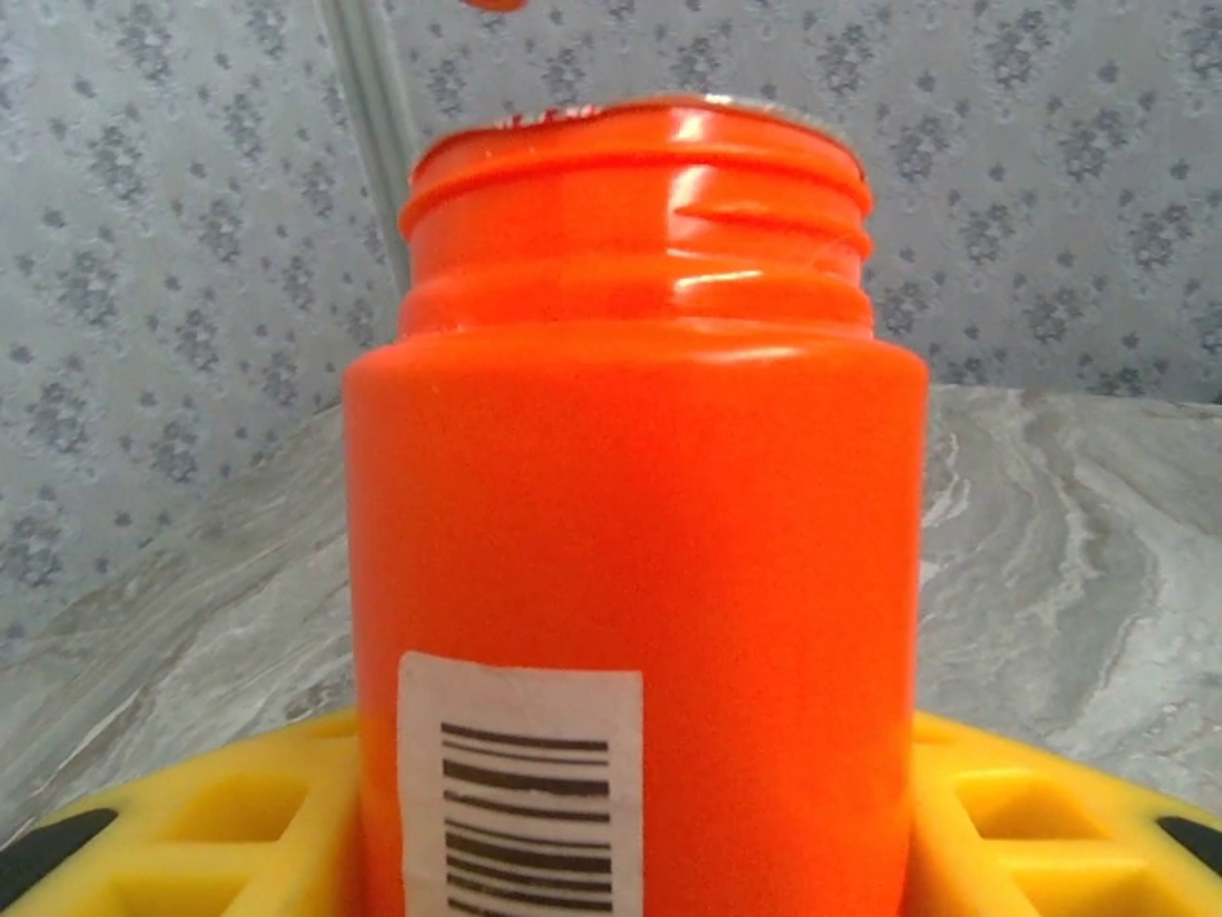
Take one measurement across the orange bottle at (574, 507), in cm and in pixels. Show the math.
True span ≈ 4.4 cm
Edge pixels: (350, 507), (919, 507)
Span in pixels = 919 - 350 = 569 px
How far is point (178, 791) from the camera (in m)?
0.07
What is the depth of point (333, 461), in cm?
59.1
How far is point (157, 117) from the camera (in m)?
0.52
